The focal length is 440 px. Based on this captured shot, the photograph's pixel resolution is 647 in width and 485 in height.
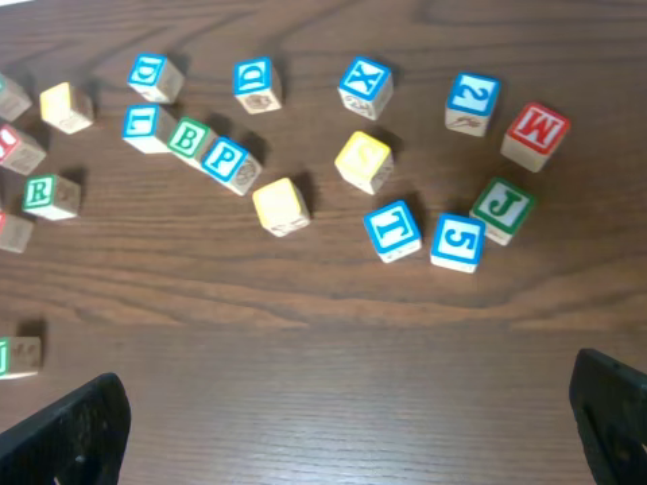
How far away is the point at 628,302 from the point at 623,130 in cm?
12.2

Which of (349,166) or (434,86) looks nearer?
(349,166)

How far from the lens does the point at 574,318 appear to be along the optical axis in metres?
0.279

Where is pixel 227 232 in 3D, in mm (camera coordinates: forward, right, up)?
(357, -78, 8)

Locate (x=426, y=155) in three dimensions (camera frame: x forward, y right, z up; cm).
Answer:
(33.0, 7.9, 6.6)

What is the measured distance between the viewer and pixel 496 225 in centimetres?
27.6

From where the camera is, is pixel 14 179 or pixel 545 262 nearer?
pixel 545 262

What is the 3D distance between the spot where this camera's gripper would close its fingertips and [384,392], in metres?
0.218

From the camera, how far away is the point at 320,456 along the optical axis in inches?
11.76

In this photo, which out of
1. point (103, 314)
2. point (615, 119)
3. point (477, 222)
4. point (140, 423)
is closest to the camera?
point (477, 222)

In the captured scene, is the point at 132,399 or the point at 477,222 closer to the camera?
the point at 477,222

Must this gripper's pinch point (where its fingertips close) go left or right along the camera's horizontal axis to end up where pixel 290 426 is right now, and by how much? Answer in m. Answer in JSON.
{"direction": "left", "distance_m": 0.025}

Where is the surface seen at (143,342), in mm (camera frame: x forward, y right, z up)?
(353, -144, -80)

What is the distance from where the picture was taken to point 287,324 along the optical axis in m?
0.326

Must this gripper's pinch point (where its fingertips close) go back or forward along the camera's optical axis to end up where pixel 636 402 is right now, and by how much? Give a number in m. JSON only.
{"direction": "back", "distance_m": 0.022}

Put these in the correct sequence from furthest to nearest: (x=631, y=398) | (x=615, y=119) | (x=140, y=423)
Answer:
1. (x=140, y=423)
2. (x=615, y=119)
3. (x=631, y=398)

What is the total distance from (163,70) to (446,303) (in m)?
0.302

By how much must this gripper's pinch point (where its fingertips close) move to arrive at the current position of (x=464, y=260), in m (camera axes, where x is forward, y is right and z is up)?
(0.180, 0.087, 0.023)

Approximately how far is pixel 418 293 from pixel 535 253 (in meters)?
0.084

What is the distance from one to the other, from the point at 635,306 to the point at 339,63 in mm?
285

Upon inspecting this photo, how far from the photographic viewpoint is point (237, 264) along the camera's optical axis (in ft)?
1.141

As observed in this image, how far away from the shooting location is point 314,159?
13.89 inches

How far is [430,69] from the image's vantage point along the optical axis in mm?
347

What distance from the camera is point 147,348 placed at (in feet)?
1.150

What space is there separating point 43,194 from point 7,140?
0.077m

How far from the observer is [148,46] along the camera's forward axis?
426mm

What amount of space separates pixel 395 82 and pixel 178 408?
306 millimetres
